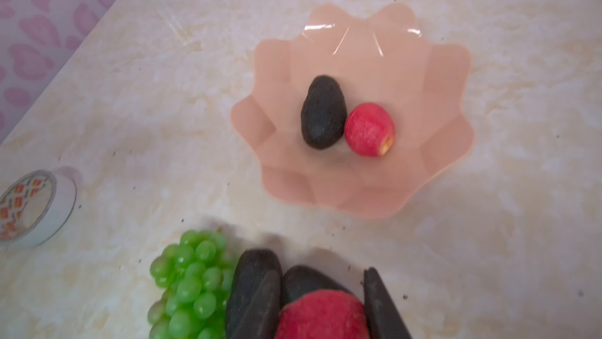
Which should you avoid if you want the larger object, the grape-side avocado or the fruit bowl at x=390, y=69? Answer: the grape-side avocado
Which would you need a bigger bag to carry, the fruit bowl at x=390, y=69 or the grape-side avocado? Answer: the fruit bowl
